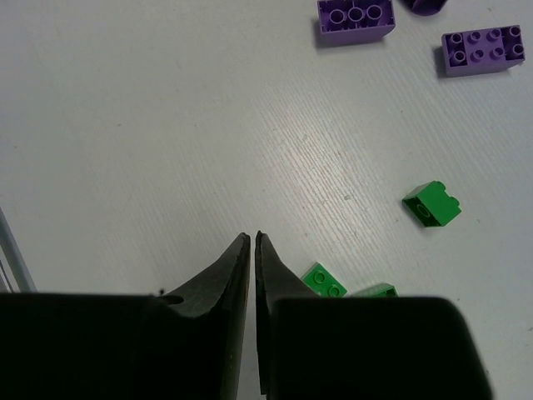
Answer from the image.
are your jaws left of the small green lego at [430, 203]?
yes
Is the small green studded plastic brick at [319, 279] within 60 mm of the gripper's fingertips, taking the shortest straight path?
no
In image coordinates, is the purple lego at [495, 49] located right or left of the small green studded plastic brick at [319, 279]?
right
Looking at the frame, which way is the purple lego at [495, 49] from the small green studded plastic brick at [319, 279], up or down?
up
